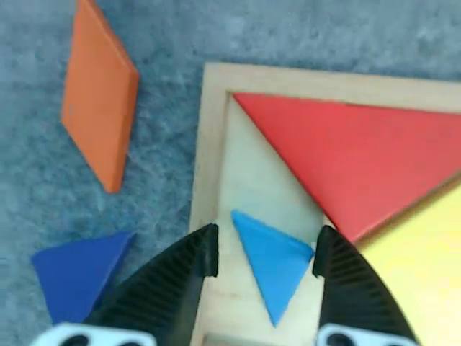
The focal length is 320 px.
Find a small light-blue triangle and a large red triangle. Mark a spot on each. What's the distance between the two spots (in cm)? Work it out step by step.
Small light-blue triangle: at (270, 263), depth: about 12.3 cm
Large red triangle: at (353, 159), depth: about 11.3 cm
Gap across the image: about 4.8 cm
Depth gap = 12.3 - 11.3 = 1.0 cm
Distance = sqrt(gap across the image^2 + depth gap^2) = sqrt(4.8^2 + 1.0^2) = 4.9 cm
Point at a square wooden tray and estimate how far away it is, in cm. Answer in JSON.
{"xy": [209, 144], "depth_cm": 12.0}
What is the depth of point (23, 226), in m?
0.148
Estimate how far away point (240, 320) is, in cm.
13.5
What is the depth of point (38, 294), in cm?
15.0
